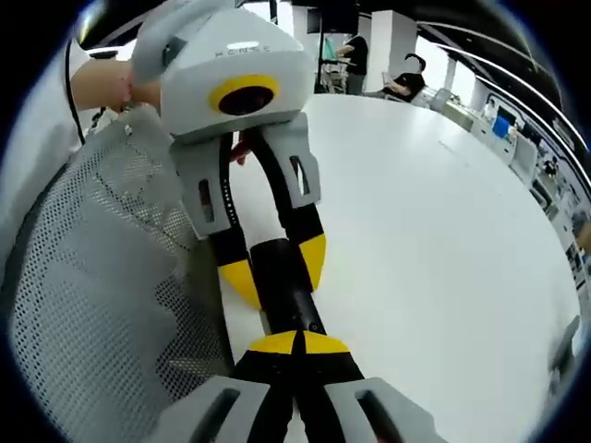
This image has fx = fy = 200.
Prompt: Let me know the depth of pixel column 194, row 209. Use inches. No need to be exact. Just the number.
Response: 4

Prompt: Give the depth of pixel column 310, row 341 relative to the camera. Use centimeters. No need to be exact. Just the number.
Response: 9

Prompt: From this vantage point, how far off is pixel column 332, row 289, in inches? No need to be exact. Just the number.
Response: 6

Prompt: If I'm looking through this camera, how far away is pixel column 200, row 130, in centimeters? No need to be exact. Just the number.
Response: 8

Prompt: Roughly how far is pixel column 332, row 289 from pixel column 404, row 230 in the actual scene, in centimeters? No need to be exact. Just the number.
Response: 11

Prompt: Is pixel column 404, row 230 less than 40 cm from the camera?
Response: Yes

